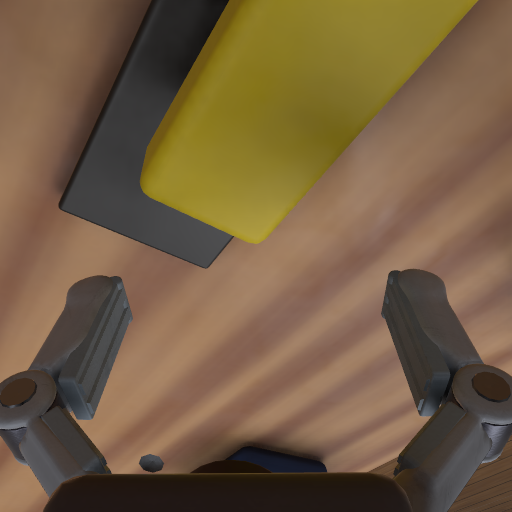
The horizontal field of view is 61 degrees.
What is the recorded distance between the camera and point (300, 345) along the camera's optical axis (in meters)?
0.23

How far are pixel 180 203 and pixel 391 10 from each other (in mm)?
56

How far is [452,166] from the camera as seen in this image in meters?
0.16

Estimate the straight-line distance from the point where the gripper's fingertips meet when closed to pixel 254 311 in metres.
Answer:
0.09

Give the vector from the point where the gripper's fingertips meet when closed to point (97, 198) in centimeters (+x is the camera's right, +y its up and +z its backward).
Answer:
(-5.3, 3.0, -2.7)

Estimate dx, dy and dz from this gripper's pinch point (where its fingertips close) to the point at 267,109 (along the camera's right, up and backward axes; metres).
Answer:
(0.003, 0.039, 0.034)

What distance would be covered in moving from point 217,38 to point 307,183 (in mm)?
35

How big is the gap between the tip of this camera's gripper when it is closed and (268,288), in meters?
0.08

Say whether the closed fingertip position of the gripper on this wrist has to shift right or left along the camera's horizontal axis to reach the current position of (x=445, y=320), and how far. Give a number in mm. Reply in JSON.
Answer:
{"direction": "right", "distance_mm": 43}

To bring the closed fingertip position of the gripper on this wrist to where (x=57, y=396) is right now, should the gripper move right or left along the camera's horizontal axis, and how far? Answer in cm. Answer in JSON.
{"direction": "left", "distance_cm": 4.0}

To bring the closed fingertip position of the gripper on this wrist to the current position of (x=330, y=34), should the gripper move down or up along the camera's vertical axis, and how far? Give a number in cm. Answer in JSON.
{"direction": "up", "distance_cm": 4.9}

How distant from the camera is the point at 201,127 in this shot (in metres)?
0.09

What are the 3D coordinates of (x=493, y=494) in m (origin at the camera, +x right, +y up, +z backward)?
(1.522, -1.528, -2.777)

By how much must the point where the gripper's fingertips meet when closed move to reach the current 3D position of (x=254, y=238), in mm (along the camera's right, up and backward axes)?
(0, 14, 11)

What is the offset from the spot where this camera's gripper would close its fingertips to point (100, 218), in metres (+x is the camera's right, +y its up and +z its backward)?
(-0.055, 0.023, -0.033)

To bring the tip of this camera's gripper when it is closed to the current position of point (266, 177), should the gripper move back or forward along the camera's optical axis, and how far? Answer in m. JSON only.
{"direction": "back", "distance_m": 0.024}

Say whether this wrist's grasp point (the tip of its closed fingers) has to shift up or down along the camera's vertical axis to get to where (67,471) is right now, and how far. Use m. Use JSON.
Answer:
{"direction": "down", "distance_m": 0.026}

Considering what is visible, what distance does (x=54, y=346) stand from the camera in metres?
0.10

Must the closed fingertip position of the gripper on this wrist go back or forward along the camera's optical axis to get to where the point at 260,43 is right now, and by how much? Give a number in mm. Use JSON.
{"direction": "back", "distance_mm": 43}

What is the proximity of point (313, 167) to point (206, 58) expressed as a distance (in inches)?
1.23
